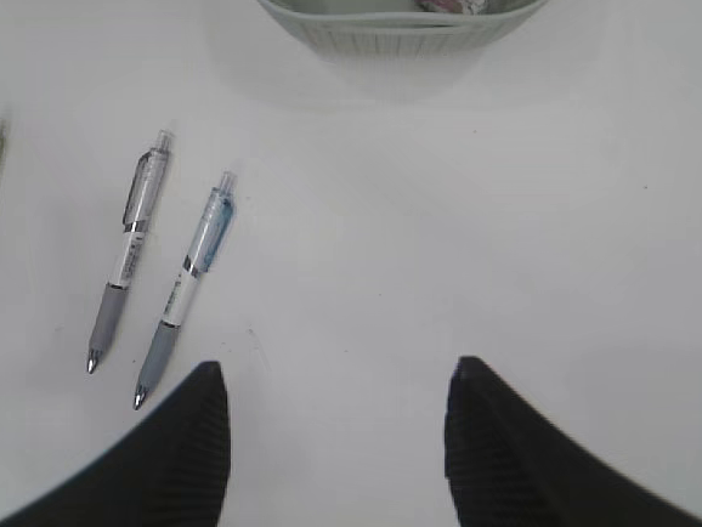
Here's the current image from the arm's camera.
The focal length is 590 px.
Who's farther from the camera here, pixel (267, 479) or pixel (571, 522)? pixel (267, 479)
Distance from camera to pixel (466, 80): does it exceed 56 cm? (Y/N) N.
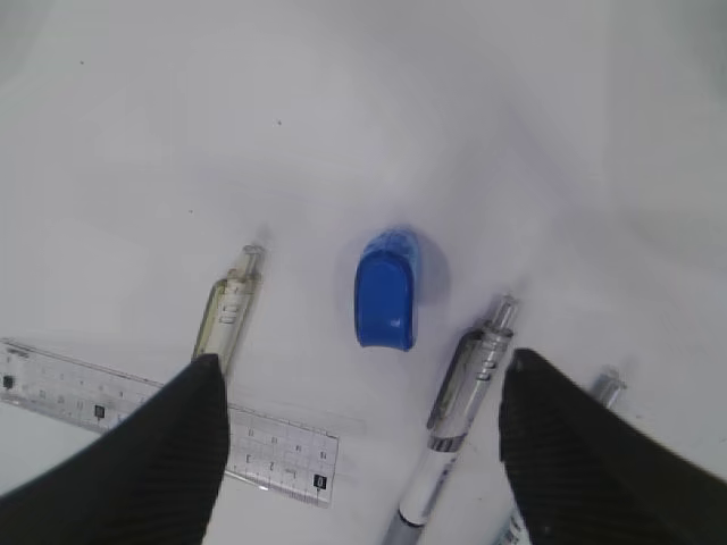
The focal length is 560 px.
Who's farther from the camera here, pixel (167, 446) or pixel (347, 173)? pixel (347, 173)
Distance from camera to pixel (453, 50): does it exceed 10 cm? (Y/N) Y.
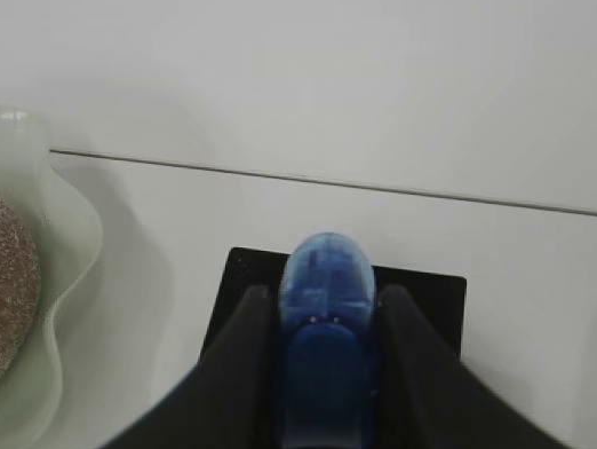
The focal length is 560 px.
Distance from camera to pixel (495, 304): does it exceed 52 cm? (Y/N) N.
